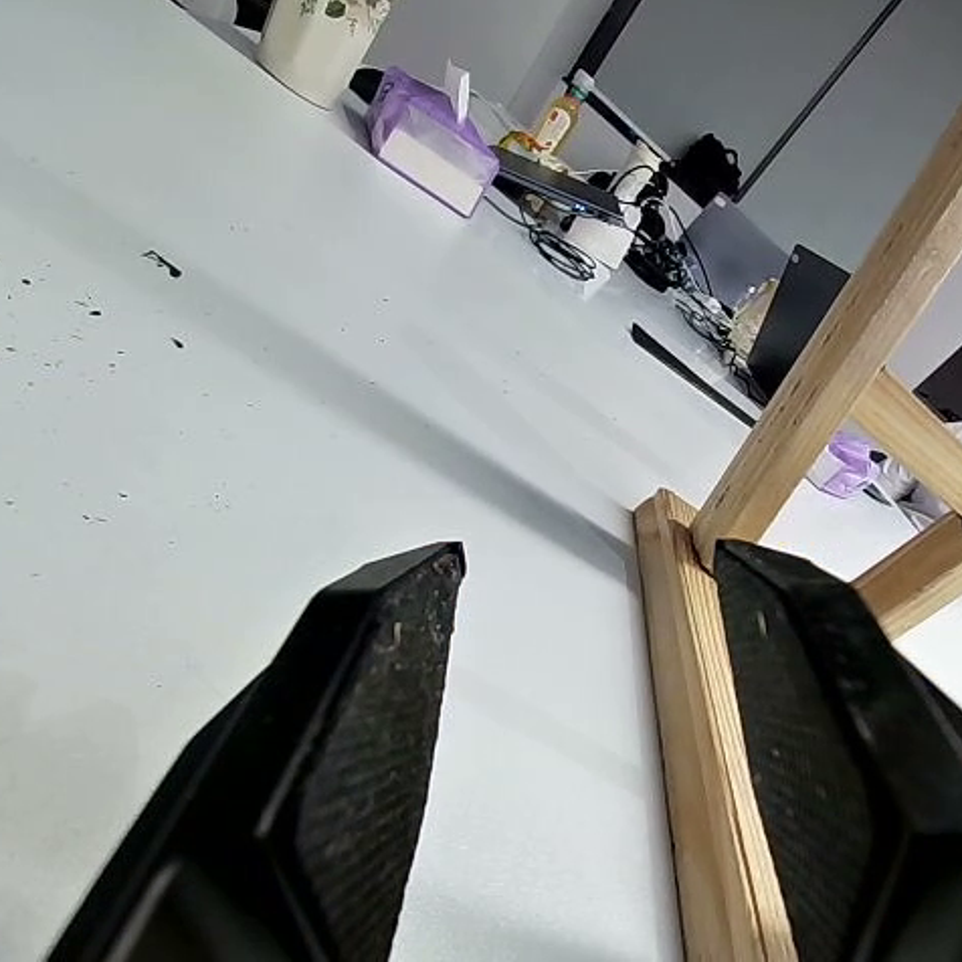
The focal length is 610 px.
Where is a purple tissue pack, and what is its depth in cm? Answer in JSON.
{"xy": [423, 144], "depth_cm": 54.1}
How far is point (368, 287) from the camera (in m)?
0.332
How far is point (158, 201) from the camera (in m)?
0.257
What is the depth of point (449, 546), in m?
0.100
